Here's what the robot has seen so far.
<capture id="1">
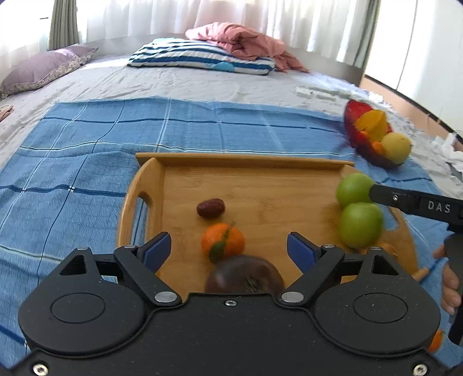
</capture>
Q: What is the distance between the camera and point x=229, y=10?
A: It's roughly 43.6 inches from the lens.
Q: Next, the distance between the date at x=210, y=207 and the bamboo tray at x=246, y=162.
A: Roughly 4.4 inches.
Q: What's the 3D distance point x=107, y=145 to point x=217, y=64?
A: That's roughly 29.0 inches.
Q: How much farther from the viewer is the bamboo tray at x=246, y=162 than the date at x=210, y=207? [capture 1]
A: Something like 3.3 inches.
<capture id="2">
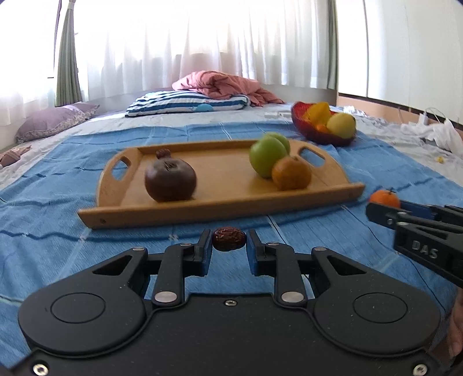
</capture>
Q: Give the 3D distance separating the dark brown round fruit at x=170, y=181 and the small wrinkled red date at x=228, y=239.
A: 4.7 inches
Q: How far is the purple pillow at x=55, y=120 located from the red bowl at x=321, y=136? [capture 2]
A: Approximately 53.7 inches.
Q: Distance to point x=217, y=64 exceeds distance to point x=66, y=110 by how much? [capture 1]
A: 18.9 inches more distance.
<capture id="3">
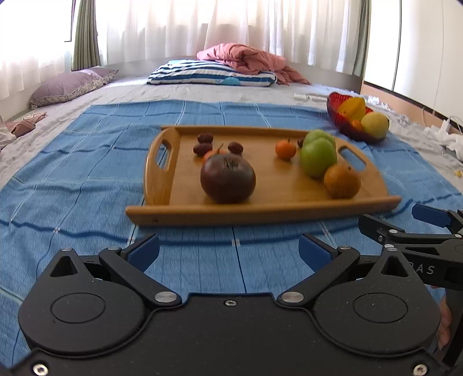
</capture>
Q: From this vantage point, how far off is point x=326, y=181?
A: I'd say 10.7 inches.
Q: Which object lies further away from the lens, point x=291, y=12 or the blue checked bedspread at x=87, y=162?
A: point x=291, y=12
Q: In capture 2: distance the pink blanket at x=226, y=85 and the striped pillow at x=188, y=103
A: Best guess: 9.2 inches.
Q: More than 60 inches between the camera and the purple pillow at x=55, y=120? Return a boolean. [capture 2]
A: False
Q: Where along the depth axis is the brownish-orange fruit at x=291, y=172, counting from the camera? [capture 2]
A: Somewhere near 10.3 inches.
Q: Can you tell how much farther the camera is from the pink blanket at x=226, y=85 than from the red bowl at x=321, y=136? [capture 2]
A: It's 23.2 inches farther away.
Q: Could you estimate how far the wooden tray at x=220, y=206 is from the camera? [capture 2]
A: Close to 9.1 inches.
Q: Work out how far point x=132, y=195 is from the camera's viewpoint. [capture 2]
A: Around 10.8 inches.
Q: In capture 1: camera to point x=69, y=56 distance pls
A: It's 32.1 inches away.
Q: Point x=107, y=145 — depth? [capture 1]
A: Depth: 11.8 inches.
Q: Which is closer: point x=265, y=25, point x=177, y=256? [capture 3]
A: Point x=177, y=256 is in front.
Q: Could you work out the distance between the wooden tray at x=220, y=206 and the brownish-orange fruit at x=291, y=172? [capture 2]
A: roughly 3.9 inches
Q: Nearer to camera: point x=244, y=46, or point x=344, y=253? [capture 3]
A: The closer one is point x=344, y=253.
